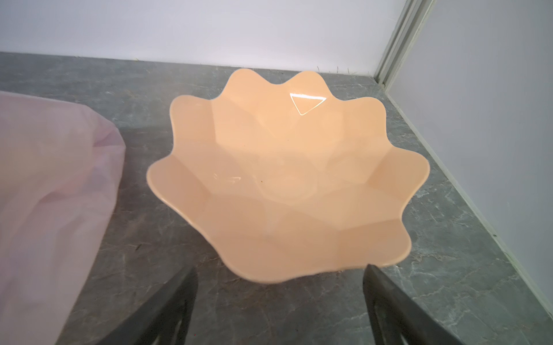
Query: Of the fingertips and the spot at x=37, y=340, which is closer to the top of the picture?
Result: the fingertips
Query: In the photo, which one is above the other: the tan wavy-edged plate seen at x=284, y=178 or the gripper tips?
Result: the tan wavy-edged plate seen at x=284, y=178
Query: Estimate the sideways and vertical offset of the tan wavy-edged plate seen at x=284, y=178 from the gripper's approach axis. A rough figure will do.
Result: right by 1 cm and down by 2 cm
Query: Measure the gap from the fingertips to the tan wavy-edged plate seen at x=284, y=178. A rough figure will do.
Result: 13 cm
